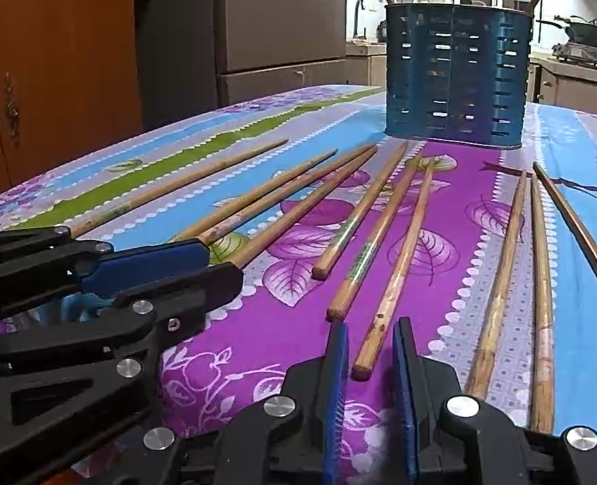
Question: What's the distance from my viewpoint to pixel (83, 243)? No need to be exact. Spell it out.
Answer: Fifteen centimetres.

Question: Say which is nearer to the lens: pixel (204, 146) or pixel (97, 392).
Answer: Pixel (97, 392).

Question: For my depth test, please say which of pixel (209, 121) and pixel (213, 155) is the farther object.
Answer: Pixel (209, 121).

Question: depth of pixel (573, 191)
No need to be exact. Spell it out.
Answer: Twenty-four centimetres.

